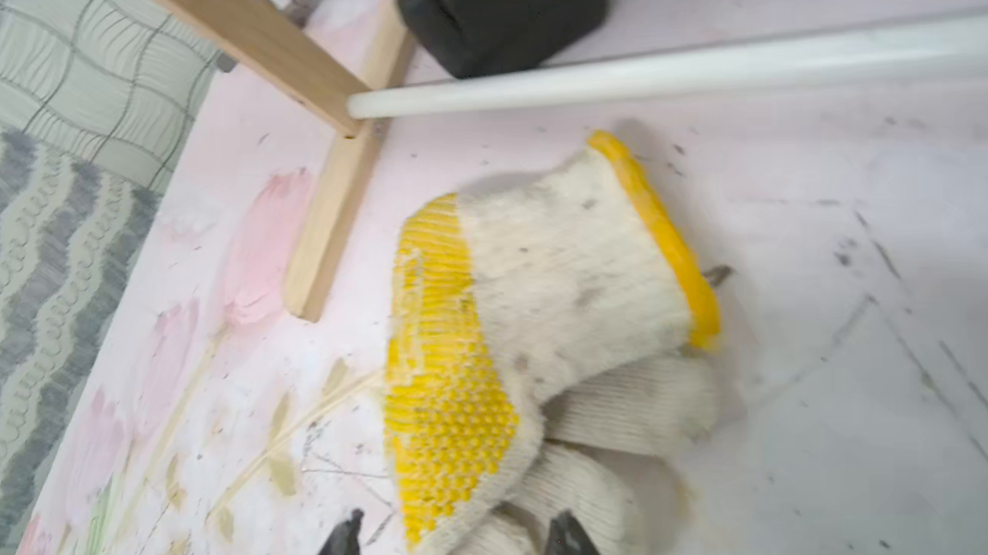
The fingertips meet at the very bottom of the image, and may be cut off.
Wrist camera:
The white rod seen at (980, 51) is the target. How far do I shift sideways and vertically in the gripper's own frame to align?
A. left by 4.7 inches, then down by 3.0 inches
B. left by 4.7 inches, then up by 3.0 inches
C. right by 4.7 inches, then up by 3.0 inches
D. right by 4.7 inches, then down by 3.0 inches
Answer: C
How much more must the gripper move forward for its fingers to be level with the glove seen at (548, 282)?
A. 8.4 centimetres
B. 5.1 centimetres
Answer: A
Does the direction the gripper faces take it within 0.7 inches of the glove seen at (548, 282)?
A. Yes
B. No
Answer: B
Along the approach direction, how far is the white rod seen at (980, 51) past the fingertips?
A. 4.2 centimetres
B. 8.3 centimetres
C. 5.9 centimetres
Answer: C
